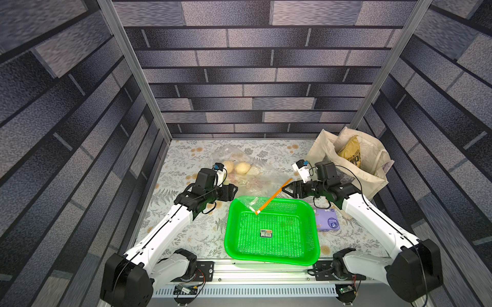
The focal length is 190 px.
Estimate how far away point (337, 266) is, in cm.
66.1
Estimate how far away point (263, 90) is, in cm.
101.3
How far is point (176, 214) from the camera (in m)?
0.522
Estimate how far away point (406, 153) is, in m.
0.792
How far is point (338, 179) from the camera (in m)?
0.639
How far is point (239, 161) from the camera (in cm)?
111.0
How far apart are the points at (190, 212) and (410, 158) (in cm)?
88.6
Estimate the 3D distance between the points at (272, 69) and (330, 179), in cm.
60.9
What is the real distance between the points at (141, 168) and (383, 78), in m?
1.307
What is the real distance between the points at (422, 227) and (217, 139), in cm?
110.0
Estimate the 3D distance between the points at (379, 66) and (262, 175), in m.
0.793
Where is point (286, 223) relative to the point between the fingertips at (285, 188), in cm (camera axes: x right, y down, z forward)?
2.0, 17.9, 7.5
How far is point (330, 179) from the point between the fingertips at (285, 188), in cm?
21.6
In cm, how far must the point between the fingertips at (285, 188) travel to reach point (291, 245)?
25.5
